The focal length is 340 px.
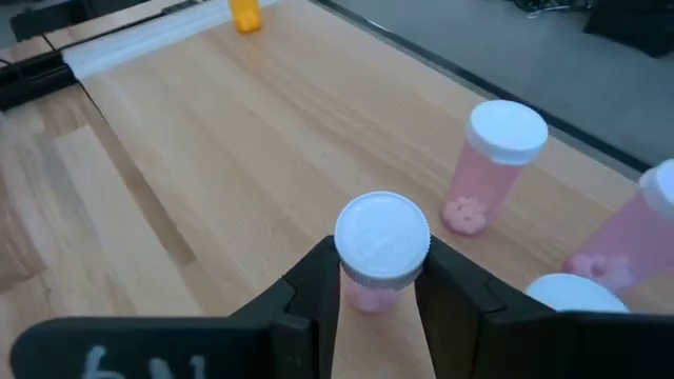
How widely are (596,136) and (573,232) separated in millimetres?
1783

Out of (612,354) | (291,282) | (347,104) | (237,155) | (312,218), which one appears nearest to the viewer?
(612,354)

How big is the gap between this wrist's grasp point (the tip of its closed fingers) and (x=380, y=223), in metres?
0.01

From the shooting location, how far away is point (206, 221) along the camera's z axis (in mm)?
173

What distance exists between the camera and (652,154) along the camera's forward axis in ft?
4.91

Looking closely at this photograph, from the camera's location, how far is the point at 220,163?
196mm

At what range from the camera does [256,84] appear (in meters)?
0.24

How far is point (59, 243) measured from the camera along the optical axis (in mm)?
333

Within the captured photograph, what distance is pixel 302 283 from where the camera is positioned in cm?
7.3

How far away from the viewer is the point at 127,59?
0.26 meters

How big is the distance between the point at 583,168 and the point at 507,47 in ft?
7.12

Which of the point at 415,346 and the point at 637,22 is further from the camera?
the point at 637,22

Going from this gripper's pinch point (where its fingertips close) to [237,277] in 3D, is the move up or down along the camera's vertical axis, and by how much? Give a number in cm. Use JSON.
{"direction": "down", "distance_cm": 2.0}

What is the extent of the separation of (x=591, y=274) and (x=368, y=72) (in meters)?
0.18

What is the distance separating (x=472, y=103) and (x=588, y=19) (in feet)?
8.26

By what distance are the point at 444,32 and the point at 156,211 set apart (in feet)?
7.22

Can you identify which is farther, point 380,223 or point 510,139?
point 510,139

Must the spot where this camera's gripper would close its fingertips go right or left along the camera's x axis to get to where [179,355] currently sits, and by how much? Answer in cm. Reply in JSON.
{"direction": "left", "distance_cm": 2.8}

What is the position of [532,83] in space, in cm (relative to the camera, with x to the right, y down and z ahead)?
(101.2, -57.3, 180.8)

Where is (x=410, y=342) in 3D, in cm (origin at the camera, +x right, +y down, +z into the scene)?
(2.7, 6.0, 13.6)

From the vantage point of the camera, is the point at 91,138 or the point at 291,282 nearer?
the point at 291,282

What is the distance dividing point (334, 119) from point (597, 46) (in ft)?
8.12

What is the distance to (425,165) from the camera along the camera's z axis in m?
0.19

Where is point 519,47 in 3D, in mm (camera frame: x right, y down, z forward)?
(1047, -847, 2003)

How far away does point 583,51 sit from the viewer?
1.97 metres

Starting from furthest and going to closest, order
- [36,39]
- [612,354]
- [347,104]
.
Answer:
[36,39]
[347,104]
[612,354]

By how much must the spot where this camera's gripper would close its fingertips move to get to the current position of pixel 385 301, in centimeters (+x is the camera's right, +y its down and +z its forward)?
(0.8, 2.7, 3.3)
